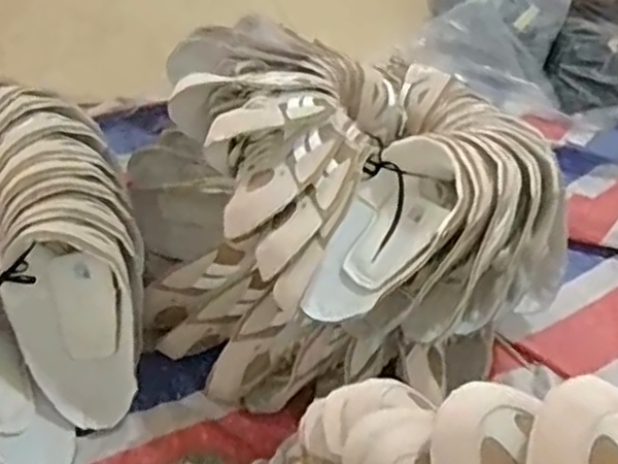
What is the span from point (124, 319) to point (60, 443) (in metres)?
0.154

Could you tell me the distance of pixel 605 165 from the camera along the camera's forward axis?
1260 mm

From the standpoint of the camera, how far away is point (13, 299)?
788mm

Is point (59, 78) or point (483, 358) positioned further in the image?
point (59, 78)

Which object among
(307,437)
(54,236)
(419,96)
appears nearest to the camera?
(307,437)

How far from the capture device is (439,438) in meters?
0.526

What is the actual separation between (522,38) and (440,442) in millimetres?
926

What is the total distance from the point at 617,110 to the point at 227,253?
2.601ft

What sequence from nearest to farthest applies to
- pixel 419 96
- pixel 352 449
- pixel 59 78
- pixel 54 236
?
pixel 352 449 < pixel 54 236 < pixel 419 96 < pixel 59 78

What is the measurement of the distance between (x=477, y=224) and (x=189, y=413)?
40.4cm

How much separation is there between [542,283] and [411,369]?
0.205 m

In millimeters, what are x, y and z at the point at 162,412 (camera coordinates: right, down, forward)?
(-183, 214, 839)

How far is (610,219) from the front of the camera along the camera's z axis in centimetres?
113.9

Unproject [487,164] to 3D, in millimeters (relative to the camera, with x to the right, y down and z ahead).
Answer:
(190, -78, 786)

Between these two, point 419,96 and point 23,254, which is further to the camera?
point 419,96

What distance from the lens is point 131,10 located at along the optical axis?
4.330 feet

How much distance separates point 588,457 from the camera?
468 millimetres

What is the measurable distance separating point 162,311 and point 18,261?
0.189m

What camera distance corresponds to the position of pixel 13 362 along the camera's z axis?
0.799 m

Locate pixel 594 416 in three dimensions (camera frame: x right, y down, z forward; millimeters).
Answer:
(171, 110, 473)

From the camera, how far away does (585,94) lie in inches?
49.40

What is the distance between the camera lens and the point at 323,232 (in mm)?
736
